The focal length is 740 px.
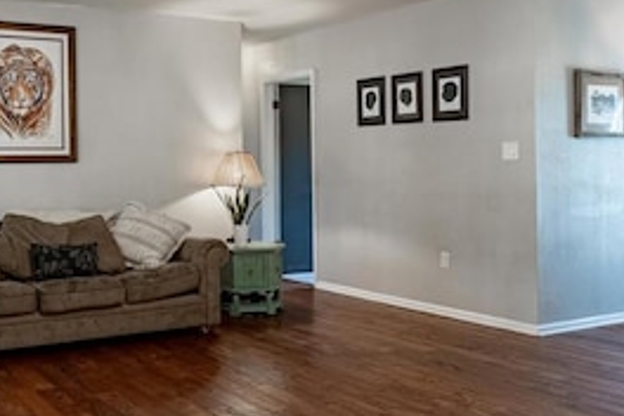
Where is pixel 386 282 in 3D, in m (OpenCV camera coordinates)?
(0.55, 0.60, 6.35)

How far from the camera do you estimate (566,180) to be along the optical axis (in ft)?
17.9

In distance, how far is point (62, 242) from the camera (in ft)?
15.8

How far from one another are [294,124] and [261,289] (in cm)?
268

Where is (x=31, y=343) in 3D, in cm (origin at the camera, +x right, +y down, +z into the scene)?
(-177, 86, 443)

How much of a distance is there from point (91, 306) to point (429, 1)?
3445 millimetres

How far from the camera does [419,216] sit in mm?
6053

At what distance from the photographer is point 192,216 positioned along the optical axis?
615 centimetres

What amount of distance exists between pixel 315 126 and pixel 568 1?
2.34 meters

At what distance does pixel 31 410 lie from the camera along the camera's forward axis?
3428 millimetres

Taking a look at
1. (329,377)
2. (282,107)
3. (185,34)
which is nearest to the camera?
(329,377)

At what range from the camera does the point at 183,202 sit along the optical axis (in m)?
6.07

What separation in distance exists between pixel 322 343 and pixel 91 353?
4.92 feet

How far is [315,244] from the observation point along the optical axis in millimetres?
7048

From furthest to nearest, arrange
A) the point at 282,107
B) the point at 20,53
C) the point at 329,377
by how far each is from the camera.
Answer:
1. the point at 282,107
2. the point at 20,53
3. the point at 329,377

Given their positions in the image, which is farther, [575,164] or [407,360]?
[575,164]

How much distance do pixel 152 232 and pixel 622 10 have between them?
3780 mm

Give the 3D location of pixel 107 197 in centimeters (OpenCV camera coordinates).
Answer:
(-163, -8, 562)

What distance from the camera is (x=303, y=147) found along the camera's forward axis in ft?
26.5

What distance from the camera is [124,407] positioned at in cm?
353

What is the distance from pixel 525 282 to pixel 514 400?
1.60 m

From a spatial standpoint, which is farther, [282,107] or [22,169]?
[282,107]
